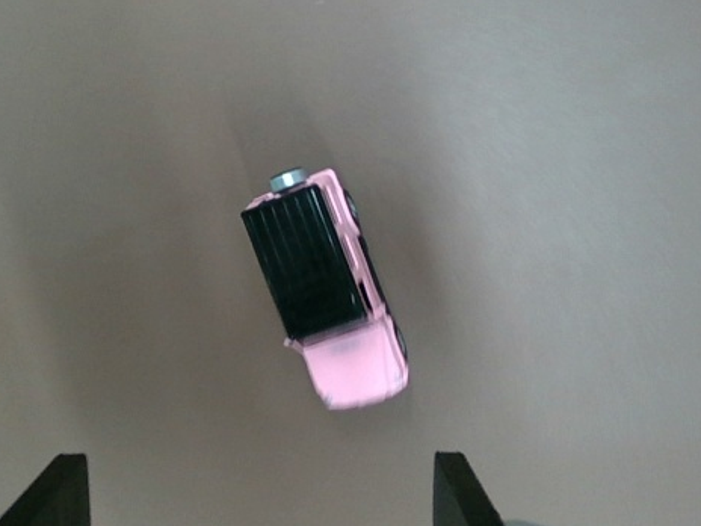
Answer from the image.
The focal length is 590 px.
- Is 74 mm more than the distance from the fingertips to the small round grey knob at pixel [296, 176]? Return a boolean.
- False
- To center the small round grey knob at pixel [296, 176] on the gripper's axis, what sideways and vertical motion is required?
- 9 mm right / 84 mm up
